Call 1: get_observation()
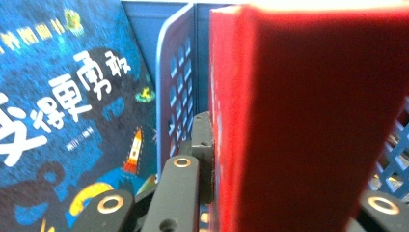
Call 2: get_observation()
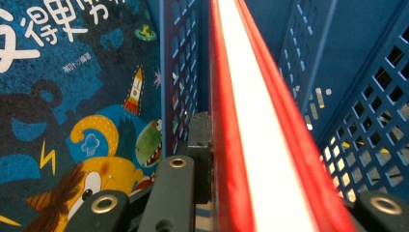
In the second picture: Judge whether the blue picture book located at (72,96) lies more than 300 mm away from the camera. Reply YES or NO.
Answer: NO.
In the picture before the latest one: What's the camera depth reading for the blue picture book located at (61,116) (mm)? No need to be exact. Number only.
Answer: 135
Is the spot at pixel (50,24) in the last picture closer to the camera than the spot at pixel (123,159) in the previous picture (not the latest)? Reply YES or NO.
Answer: YES.
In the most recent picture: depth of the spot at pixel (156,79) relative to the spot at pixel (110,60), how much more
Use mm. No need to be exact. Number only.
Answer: 54
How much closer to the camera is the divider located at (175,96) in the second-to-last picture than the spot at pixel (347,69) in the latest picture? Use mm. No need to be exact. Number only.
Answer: 54
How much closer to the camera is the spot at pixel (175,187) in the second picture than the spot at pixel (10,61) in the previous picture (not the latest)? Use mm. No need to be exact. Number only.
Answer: 43
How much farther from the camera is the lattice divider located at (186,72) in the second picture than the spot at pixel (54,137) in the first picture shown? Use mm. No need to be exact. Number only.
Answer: 47
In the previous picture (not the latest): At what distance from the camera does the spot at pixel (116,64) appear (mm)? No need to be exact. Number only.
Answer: 174
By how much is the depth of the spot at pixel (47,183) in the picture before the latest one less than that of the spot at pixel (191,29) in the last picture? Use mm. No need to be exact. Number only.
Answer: 44
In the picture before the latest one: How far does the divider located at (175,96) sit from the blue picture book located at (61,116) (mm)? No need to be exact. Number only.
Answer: 75
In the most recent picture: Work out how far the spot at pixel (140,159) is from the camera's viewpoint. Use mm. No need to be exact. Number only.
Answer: 201
